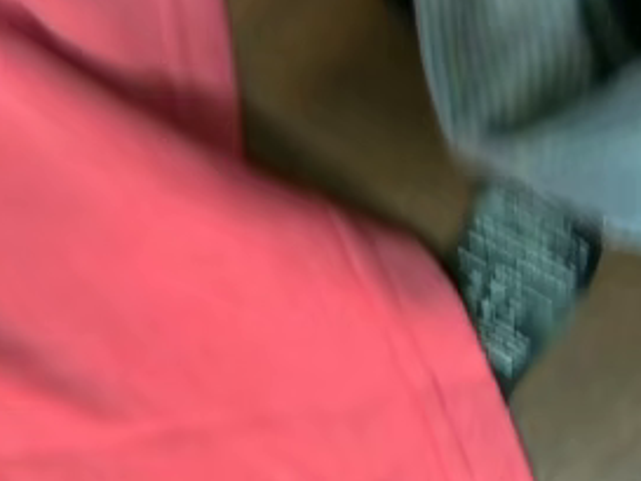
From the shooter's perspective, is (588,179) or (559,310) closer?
(588,179)

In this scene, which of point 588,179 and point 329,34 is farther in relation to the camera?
point 329,34

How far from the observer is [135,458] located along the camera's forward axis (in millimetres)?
207

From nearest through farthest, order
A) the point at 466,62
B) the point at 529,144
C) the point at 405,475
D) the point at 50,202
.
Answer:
1. the point at 529,144
2. the point at 466,62
3. the point at 405,475
4. the point at 50,202

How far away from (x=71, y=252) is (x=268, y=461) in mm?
81

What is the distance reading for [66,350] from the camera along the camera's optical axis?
213mm

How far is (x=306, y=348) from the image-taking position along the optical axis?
0.195 meters

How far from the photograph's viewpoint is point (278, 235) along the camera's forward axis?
0.647ft

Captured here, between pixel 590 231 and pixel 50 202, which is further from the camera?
pixel 50 202

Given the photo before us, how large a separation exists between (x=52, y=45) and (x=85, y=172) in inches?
1.57

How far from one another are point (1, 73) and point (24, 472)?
0.122m

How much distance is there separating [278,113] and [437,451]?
91 mm

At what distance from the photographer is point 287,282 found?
19.6 centimetres

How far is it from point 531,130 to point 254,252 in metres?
0.079

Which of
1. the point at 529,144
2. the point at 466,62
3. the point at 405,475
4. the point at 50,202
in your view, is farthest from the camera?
the point at 50,202

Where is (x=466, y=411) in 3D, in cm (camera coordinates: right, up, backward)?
(3.3, -4.0, -18.5)

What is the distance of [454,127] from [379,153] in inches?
1.46

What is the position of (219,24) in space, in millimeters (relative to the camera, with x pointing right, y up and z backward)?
(-27, 56, -202)

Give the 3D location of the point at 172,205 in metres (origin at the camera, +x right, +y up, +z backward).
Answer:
(-0.040, 0.010, -0.205)

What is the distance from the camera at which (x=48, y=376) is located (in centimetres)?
21.5

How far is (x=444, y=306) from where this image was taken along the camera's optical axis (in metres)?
0.187

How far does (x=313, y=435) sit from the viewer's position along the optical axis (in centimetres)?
19.5

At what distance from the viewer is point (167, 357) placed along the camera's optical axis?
0.672 feet
